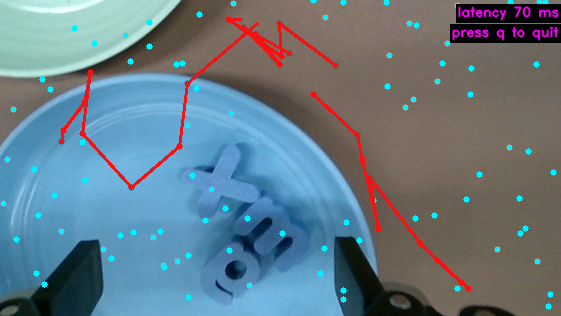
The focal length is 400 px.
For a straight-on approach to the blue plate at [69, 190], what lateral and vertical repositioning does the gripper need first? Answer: Left by 80 mm, up by 8 mm
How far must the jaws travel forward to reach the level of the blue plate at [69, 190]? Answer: 43 mm
